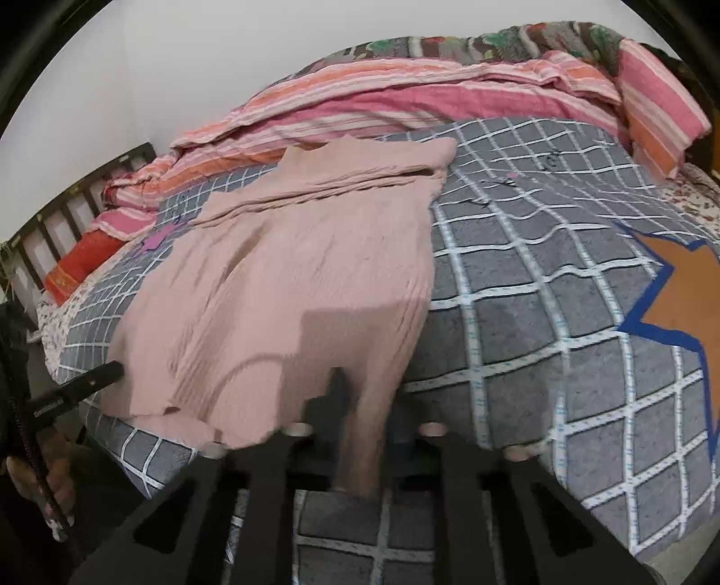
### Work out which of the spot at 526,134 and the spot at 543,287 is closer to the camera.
Out of the spot at 526,134 and the spot at 543,287, closest to the camera is the spot at 543,287.

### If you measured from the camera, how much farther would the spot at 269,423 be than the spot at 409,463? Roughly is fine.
Relative to the camera, the spot at 269,423 is deeper than the spot at 409,463 by 45 mm.

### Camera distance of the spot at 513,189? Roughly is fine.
The distance from the camera to the spot at 513,189 is 212 mm.

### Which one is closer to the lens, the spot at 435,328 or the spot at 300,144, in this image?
The spot at 435,328 and the spot at 300,144 differ in depth, and the closer of them is the spot at 435,328.

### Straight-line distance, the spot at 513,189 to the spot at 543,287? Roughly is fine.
The spot at 513,189 and the spot at 543,287 sit about 145 mm from each other.

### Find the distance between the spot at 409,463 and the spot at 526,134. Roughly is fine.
The straight-line distance between the spot at 409,463 and the spot at 526,134 is 450 mm.

